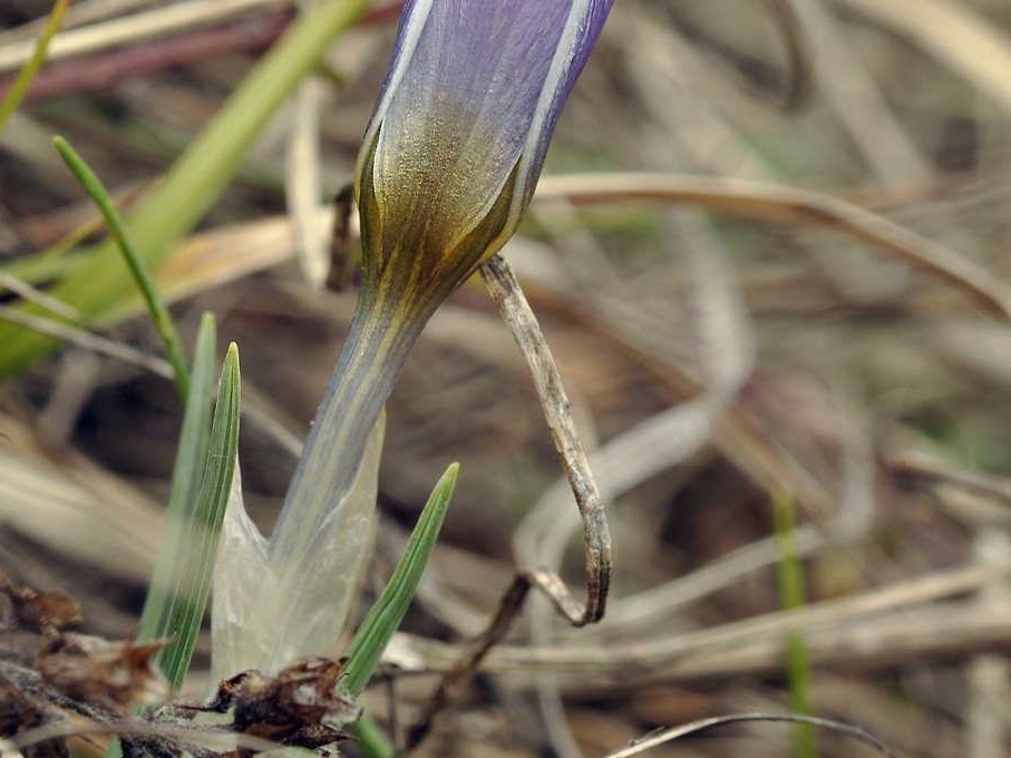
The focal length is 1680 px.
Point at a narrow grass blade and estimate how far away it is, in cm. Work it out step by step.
Position in the image: (195, 520)
Edges: (164, 676), (233, 345)
Size in the image = sqrt((233 - 164)^2 + (676 - 345)^2) = 338 px
True size: about 2.5 cm
Distance = focal length * true size / size in the image = 1680 * 2.5 / 338 = 12.4 cm
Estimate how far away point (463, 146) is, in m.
0.118
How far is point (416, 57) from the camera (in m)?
0.118
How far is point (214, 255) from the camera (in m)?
0.181
